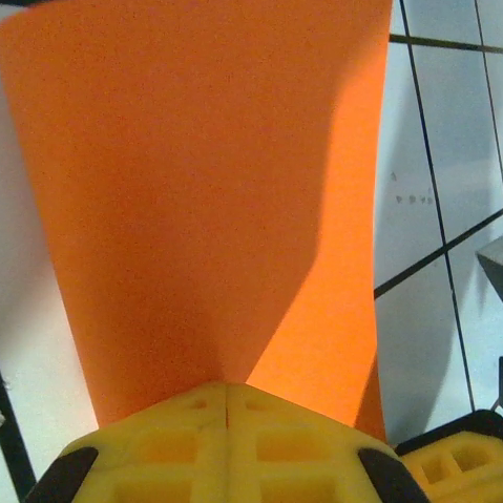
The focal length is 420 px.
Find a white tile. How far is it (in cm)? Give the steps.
Position in the image: (452, 75)
Edges: (447, 49), (476, 222)
Span in pixels = sqrt((476 - 447)**2 + (222 - 49)**2) = 175 px
Real span ~ 9.4 cm
Depth = focal length * real span / span in pixels = 420 * 9.4 / 175 = 22.6 cm
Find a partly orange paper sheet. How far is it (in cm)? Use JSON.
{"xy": [200, 134], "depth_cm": 8.6}
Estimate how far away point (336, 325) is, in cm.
11.9
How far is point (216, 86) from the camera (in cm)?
8.7
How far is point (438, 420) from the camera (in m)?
0.189
